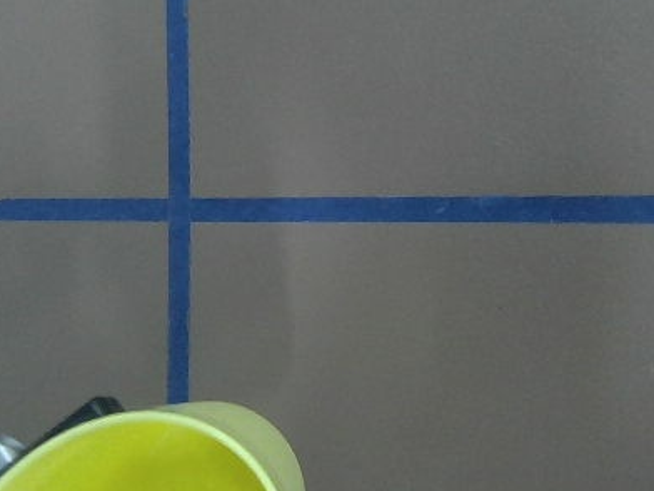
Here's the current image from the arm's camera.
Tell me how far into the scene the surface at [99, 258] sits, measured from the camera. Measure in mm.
Around 335 millimeters.
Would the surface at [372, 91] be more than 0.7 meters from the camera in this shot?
No.
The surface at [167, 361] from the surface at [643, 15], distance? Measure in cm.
Roughly 23.0 centimeters in a straight line.
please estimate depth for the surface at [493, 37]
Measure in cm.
28.7 centimeters from the camera.
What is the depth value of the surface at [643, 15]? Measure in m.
I'd estimate 0.273 meters.
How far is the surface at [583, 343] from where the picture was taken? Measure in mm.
Its depth is about 285 millimeters.
